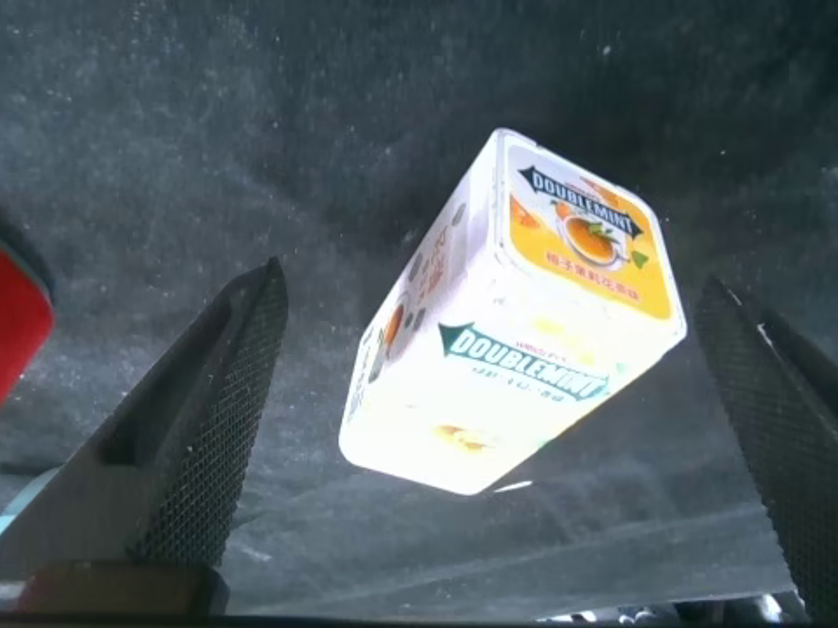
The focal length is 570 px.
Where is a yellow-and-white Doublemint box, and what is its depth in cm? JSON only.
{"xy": [529, 316], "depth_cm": 9.2}
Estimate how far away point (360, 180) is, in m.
0.121
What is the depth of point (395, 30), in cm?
9.7
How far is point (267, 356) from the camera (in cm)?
11.5
